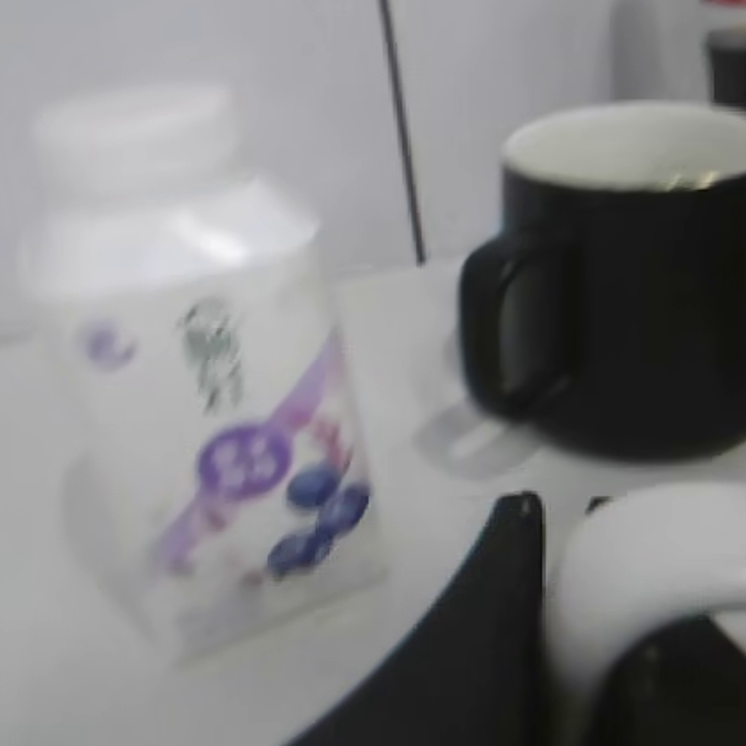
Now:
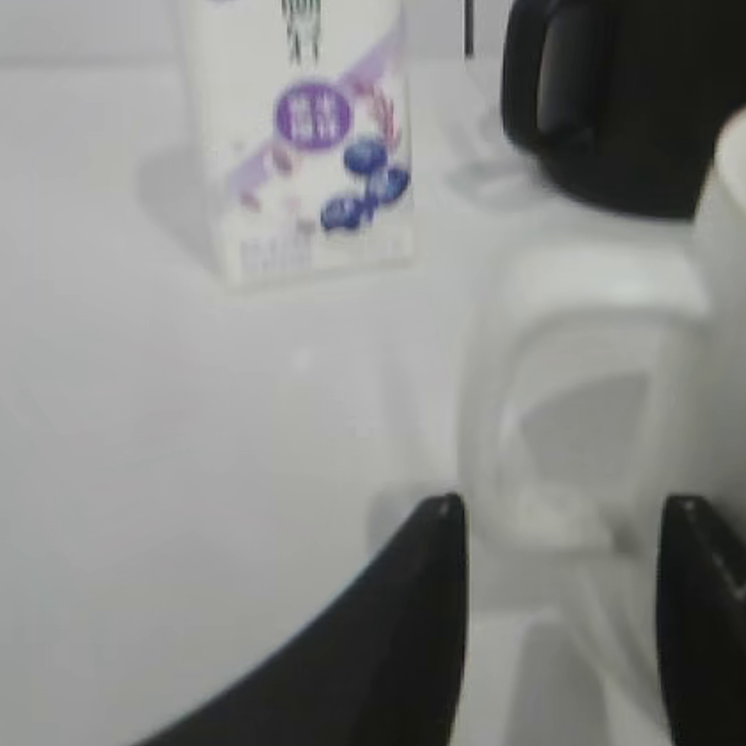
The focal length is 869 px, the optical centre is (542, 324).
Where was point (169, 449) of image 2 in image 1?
out of view
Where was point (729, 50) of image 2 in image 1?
[705, 280]
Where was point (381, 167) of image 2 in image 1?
[334, 493]
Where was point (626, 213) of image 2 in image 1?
[620, 458]
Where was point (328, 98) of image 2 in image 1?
[260, 439]
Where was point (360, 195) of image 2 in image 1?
[312, 530]
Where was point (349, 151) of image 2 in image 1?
[293, 487]
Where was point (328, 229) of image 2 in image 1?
[279, 574]
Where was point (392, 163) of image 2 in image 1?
[346, 484]
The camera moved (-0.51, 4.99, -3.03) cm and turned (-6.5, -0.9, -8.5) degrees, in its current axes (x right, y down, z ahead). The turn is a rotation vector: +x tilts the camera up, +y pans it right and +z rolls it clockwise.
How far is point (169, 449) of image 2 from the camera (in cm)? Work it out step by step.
Match in image 1: out of view, so can't triangulate
Depth ≈ 18.4 cm
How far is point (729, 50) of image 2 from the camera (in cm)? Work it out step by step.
Match in image 1: (705, 280)
Lens distortion: small
Without the rotation = (705, 280) rotated by (6.5, 0.9, 8.5) degrees = (733, 206)
Shift in y = 206 - 50 = 156 px
Pixels from centre = 206 - 324 = -118 px
Depth = (focal length × move down - pixels from centre × move ahead) / shift = (869 × 4.99 - (-118) × (-3.03)) / 156 = (4336.31 - 357.54) / 156 = 3978.77 / 156 = 25.5 cm
